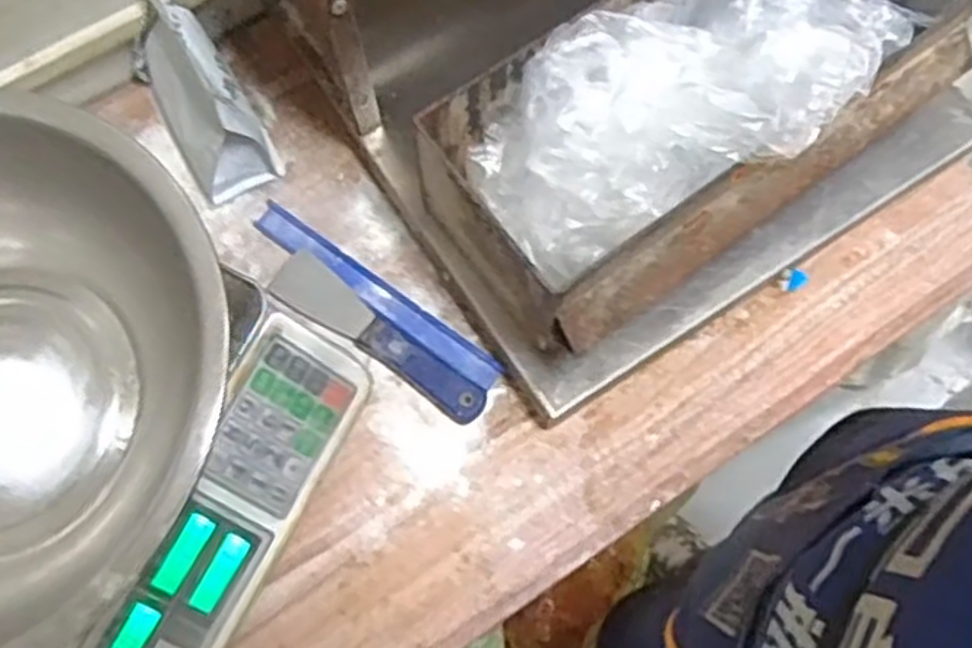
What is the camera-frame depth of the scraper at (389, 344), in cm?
77.7
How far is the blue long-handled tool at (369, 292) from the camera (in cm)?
79.6
